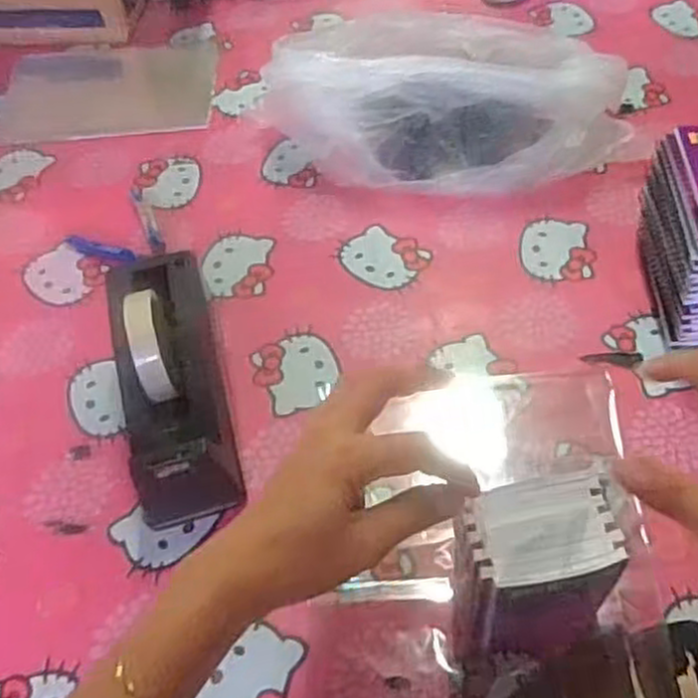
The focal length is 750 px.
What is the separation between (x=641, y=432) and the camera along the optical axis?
0.628 meters

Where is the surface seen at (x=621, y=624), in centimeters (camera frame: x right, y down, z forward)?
(19.6, 19.3, 55.4)

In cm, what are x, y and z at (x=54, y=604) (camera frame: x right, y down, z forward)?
(-21.6, 18.4, 61.5)

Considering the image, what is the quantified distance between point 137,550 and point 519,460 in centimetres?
30.6

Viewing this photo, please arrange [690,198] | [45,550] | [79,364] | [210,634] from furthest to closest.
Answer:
1. [79,364]
2. [45,550]
3. [690,198]
4. [210,634]

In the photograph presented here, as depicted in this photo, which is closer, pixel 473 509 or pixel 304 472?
pixel 304 472

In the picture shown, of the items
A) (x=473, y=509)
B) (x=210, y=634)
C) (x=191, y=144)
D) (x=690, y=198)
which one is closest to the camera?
(x=210, y=634)

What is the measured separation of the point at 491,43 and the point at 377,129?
0.650 feet

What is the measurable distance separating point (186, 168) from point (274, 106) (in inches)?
4.80

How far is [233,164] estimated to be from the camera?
0.840 m

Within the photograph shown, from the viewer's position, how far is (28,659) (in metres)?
0.600

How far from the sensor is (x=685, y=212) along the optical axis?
573 mm

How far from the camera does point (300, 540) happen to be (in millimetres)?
376

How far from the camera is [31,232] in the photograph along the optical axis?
2.712 feet

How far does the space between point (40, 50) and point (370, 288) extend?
24.96 inches

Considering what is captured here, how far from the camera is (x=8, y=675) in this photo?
0.595 meters

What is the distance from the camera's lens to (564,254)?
2.402 feet

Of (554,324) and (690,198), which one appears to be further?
(554,324)

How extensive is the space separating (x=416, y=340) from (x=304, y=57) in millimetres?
306

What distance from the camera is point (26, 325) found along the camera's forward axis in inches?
29.82

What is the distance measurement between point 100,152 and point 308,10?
351 mm

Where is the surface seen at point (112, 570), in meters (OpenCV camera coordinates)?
(-0.177, 0.163, 0.622)

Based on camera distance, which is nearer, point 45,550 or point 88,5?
point 45,550
